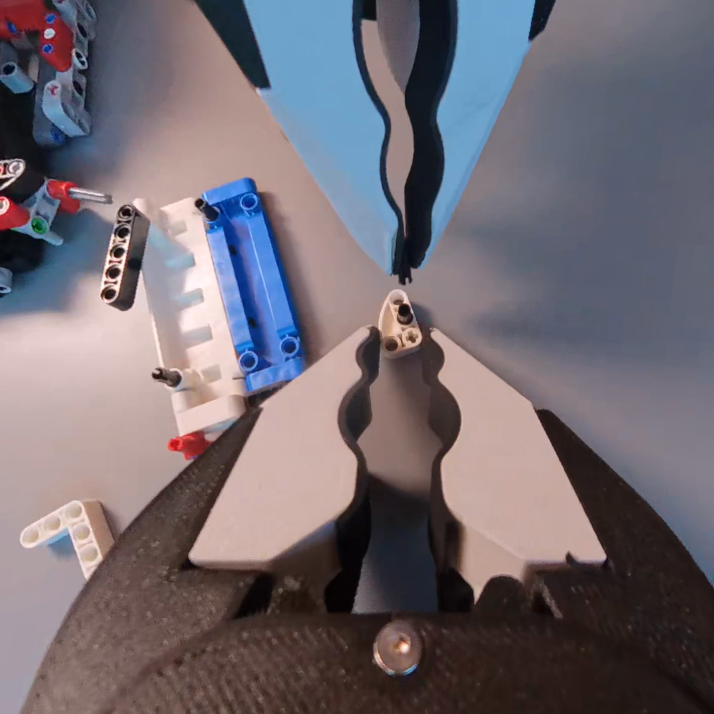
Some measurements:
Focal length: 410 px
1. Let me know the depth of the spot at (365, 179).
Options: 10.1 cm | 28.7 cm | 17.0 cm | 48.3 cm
10.1 cm
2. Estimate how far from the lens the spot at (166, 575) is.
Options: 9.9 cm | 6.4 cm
6.4 cm
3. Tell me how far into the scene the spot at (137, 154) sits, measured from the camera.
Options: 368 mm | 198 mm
198 mm
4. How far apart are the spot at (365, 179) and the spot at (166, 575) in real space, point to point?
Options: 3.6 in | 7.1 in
3.6 in
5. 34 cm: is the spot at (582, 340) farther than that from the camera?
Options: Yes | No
No
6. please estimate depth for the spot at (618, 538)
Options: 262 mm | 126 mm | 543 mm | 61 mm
61 mm
